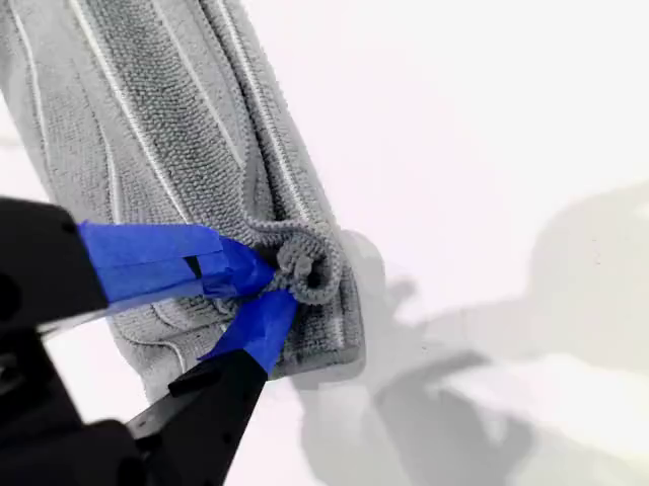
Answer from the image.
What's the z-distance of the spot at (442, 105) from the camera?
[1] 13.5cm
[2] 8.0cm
1
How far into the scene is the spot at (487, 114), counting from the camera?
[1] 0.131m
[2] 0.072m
1
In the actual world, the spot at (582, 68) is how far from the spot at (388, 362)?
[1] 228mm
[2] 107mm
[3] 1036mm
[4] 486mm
2
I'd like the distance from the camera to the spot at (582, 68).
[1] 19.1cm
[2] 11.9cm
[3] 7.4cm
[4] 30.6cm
2
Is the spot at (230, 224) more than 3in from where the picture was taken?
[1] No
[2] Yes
2
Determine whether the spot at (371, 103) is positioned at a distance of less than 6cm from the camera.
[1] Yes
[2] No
2
